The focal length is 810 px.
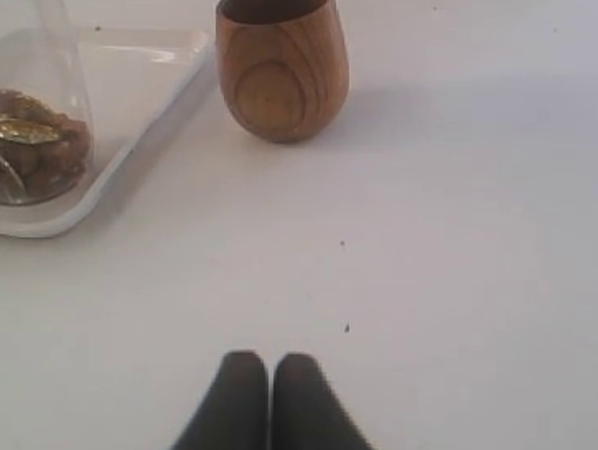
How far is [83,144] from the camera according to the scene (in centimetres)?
46.6

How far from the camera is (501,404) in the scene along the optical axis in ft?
1.013

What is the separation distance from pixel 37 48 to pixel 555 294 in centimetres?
27.8

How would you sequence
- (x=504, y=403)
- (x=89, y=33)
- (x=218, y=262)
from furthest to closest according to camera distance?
(x=89, y=33)
(x=218, y=262)
(x=504, y=403)

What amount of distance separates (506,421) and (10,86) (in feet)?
0.948

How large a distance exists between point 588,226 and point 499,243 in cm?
4.2

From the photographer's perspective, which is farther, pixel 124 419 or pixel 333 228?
pixel 333 228

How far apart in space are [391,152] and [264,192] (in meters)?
0.076

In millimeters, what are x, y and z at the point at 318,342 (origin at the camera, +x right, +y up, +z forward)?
(8, -50, 346)

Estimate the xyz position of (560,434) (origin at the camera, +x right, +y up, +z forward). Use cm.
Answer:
(9.2, -7.4, 29.5)

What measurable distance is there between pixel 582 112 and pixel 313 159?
0.152 metres

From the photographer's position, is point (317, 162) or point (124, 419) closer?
point (124, 419)

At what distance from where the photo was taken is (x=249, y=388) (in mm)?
103

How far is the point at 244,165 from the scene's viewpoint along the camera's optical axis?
18.35 inches

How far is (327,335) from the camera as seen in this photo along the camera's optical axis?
13.70 inches

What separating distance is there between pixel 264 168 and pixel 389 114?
0.288 feet

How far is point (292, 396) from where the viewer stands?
0.348 feet

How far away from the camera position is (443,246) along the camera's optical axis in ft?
1.268

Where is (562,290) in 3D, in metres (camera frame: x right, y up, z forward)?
(0.112, -0.028, 0.353)

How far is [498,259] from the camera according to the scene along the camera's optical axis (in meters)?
0.374

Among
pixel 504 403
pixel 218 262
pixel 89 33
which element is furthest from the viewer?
pixel 89 33

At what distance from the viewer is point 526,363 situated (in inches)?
12.74

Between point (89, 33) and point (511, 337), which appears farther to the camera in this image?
point (89, 33)
